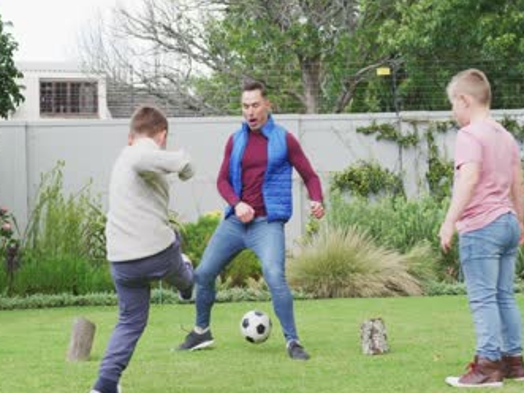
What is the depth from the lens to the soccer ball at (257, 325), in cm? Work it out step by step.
Opposite edges: (255, 309), (255, 344)
True size across the view ≈ 22.3 cm
Apparent size = 344 - 309 = 35 px
Focal length ≈ 1220 px
Distance = focal length · true size / apparent size = 1220 · 22.3 / 35 = 777.3 cm
